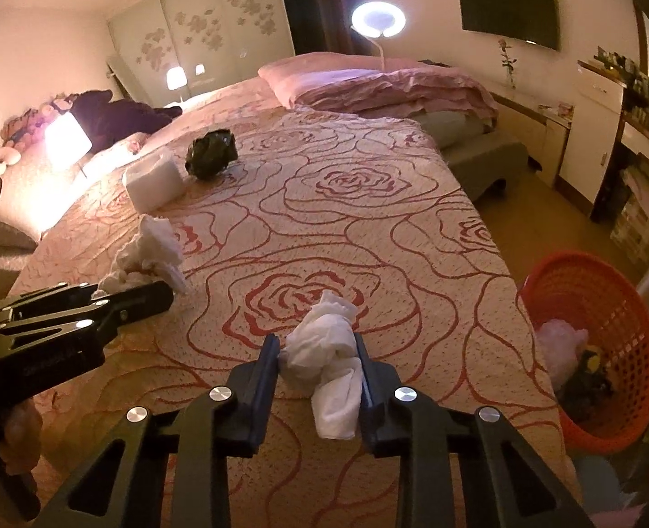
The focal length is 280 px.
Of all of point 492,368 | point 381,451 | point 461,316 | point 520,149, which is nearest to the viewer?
point 381,451

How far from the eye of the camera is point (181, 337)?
0.153 meters

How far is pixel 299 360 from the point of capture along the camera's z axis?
0.311 ft

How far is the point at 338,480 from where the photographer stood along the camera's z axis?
93 millimetres

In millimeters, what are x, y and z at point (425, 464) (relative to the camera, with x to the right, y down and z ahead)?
(23, 44, 47)

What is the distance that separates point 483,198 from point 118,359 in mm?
1394

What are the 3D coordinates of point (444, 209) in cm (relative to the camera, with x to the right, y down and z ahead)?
(9.5, -4.3, 20.5)

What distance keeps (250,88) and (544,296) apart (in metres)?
1.955

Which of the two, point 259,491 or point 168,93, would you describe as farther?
point 168,93

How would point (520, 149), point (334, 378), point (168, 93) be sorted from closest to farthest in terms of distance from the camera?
point (334, 378) < point (520, 149) < point (168, 93)

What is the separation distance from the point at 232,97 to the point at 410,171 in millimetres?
1642

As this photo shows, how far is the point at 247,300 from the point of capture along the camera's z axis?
6.61 inches

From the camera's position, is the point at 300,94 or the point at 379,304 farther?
the point at 300,94

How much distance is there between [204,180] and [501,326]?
313 mm

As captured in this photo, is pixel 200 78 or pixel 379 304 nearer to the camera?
pixel 379 304

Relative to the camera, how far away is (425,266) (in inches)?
6.71

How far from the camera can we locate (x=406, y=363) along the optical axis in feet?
0.425

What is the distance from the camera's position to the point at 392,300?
0.513 ft

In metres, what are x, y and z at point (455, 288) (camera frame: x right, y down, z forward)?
(0.079, 0.014, 0.155)

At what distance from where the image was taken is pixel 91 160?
0.963 m

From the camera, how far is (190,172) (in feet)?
0.942

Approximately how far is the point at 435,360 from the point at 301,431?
74 mm

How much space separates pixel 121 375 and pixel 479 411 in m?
0.192
